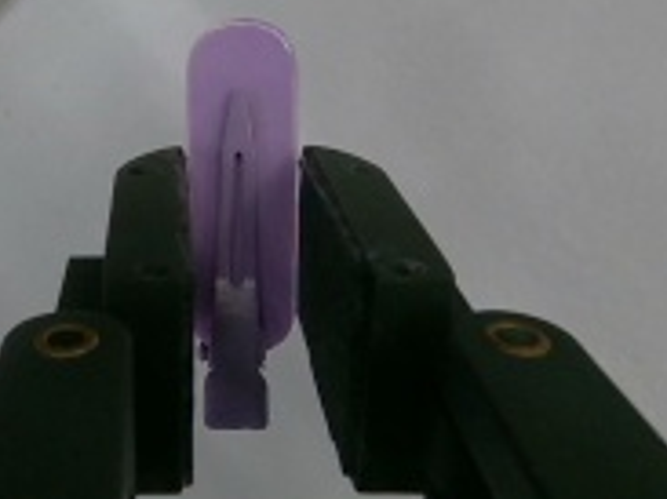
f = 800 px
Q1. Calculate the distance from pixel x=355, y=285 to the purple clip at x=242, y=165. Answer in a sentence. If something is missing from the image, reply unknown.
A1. My estimate is 0.7 inches.

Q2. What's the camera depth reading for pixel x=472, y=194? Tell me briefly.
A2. Roughly 6.5 inches from the viewpoint.

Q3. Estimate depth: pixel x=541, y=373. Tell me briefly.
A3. Roughly 2.8 inches.

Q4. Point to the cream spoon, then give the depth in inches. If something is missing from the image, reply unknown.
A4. unknown

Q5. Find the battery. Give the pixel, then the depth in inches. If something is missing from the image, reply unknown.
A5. unknown

